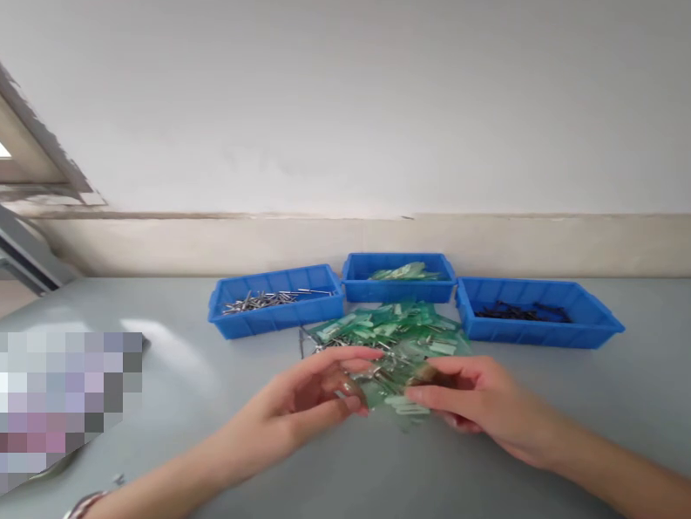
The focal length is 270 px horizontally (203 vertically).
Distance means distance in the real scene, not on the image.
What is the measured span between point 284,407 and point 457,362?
127 millimetres

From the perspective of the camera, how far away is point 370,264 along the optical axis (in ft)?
1.380

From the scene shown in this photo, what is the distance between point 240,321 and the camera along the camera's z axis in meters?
0.303

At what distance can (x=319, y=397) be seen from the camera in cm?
21.1

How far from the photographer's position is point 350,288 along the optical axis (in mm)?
354

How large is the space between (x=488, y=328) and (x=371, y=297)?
0.148 m

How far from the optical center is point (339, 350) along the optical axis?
7.76 inches

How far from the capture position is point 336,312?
0.328m

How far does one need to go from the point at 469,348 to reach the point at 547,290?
152mm

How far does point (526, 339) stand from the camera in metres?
0.271

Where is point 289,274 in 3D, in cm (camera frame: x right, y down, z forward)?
(-7.5, 2.9, 37.9)

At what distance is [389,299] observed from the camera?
1.158ft

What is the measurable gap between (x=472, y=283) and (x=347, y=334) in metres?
0.179

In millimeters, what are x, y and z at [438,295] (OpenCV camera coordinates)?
(122, 61, 338)

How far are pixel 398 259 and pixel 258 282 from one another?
0.671 ft

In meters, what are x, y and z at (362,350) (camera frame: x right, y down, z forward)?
(0.013, 0.090, 0.198)

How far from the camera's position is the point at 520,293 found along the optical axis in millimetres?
327
